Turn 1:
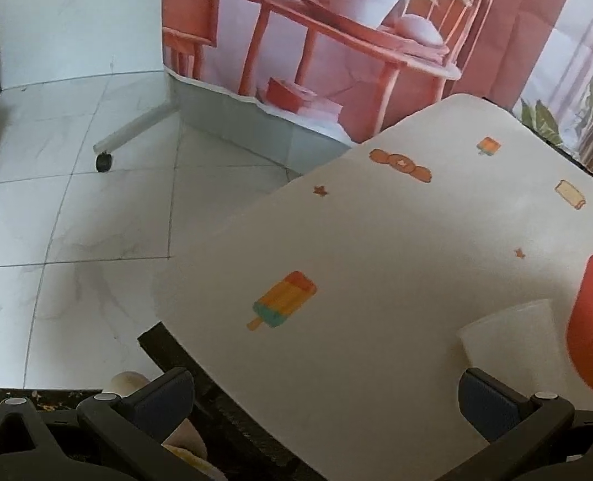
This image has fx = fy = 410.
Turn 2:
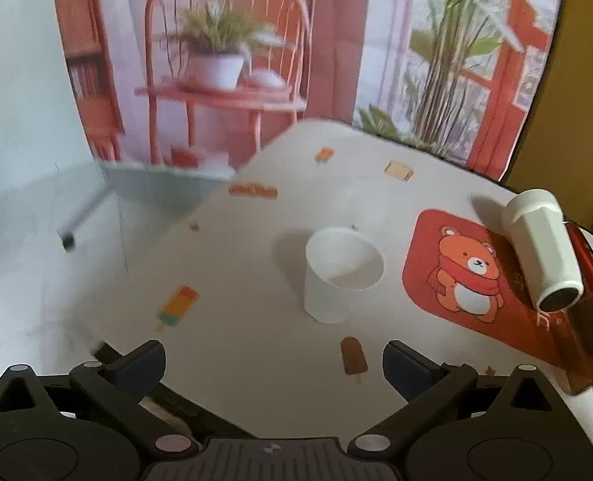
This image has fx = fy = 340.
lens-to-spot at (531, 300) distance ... 0.318 m
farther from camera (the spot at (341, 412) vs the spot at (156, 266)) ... the spot at (156, 266)
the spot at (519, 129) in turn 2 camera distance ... 0.600 m
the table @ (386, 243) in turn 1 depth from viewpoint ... 0.301 m
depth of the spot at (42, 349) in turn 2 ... 0.697 m
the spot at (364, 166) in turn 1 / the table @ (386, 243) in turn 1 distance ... 0.089 m
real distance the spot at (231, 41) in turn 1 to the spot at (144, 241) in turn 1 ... 0.486 m
